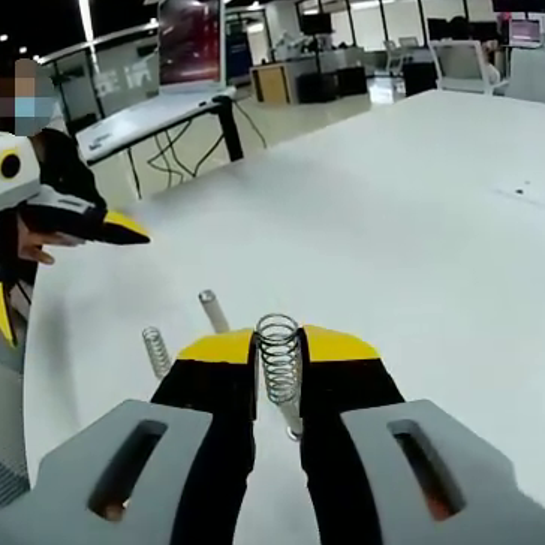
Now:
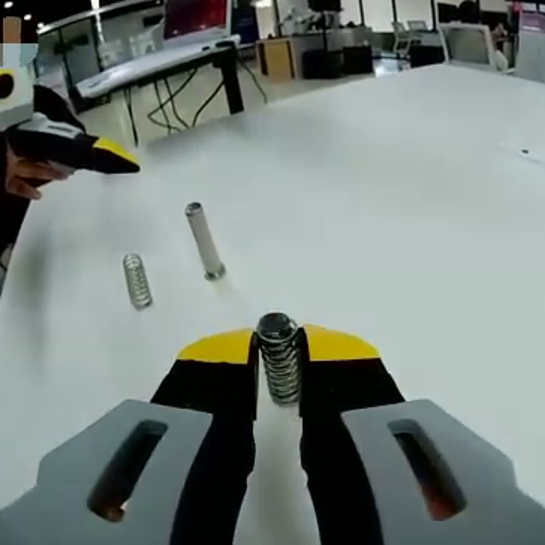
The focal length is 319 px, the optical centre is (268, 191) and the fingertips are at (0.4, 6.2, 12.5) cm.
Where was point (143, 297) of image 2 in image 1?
[163, 363]
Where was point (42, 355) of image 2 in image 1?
[74, 421]
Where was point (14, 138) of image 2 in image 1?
[24, 211]
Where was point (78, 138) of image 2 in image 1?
[88, 212]
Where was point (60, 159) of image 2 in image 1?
[71, 232]
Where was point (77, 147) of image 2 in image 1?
[87, 221]
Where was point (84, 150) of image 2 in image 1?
[95, 224]
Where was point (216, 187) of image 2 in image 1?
[222, 248]
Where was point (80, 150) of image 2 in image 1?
[90, 224]
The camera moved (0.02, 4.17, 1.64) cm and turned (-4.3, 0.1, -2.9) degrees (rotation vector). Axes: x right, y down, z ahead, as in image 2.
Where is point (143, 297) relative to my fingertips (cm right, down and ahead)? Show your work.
In image 1: (163, 363)
Lens distortion: too large to triangulate
Estimated depth ≈ 20.4 cm
Right of the camera ≈ -8.8 cm
Down from the camera ≈ 7.5 cm
Offset = (right, down, depth) - fingertips = (-8.8, 7.5, 20.4) - (0.4, 6.2, 12.5) = (-9.2, 1.3, 7.9) cm
If I closed now, would that point be between the fingertips? no
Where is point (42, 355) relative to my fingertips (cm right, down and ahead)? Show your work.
In image 1: (74, 421)
Lens distortion: too large to triangulate
Estimated depth ≈ 16.1 cm
Right of the camera ≈ -16.1 cm
Down from the camera ≈ 11.7 cm
Offset = (right, down, depth) - fingertips = (-16.1, 11.7, 16.1) - (0.4, 6.2, 12.5) = (-16.5, 5.5, 3.6) cm
If I closed now, would that point be between the fingertips? no
